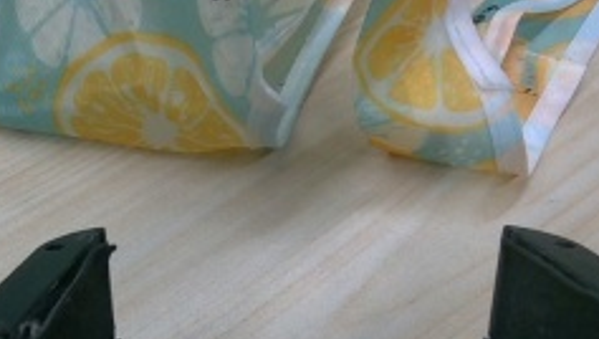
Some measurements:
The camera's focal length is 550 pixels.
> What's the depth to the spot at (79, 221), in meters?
Approximately 0.138m.
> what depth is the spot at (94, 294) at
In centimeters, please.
8.6cm, roughly.
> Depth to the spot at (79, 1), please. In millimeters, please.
Roughly 134mm.
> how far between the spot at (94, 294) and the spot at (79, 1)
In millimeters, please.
Roughly 80mm in a straight line.
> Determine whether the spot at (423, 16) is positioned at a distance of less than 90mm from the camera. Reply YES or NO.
NO
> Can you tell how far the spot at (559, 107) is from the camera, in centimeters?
Estimated at 16.5cm.
